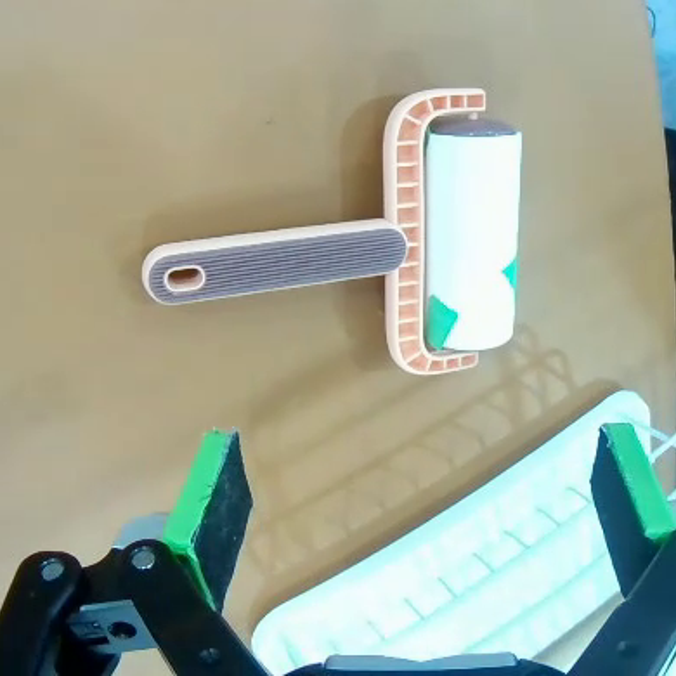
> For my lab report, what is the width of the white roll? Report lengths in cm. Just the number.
4.0
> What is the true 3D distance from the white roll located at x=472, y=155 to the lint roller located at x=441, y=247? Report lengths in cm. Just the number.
4.2
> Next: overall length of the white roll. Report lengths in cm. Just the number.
10.3
